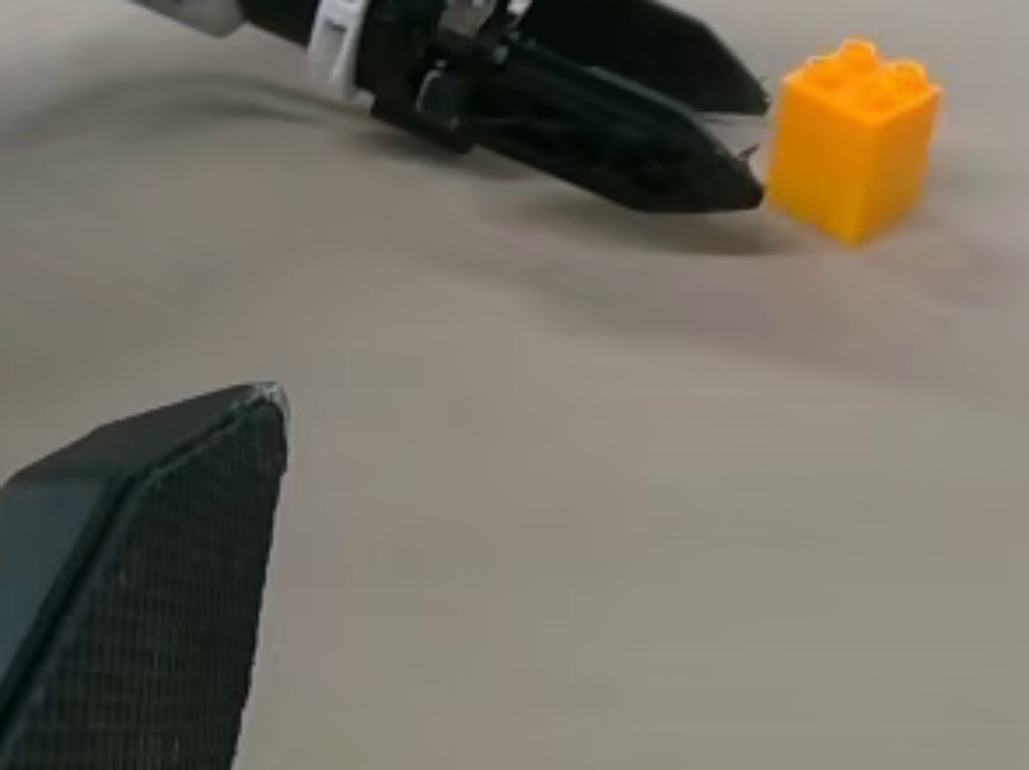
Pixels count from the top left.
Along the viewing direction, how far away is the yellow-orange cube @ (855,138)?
349 mm
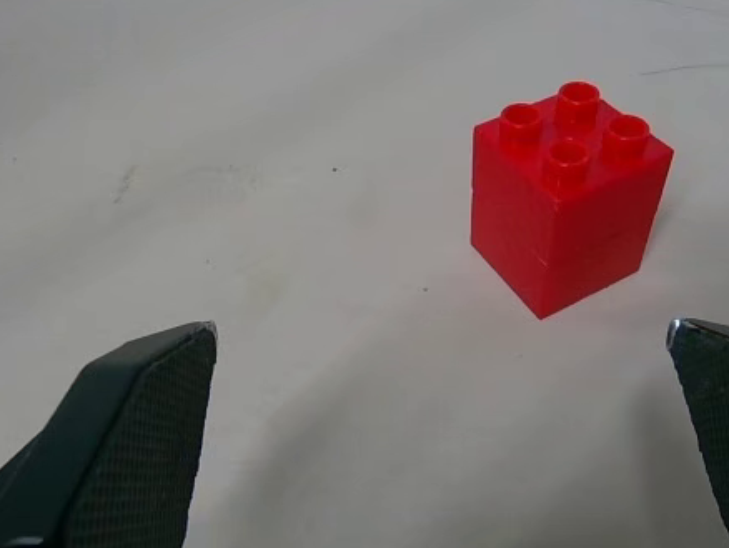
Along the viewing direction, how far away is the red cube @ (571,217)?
130 mm
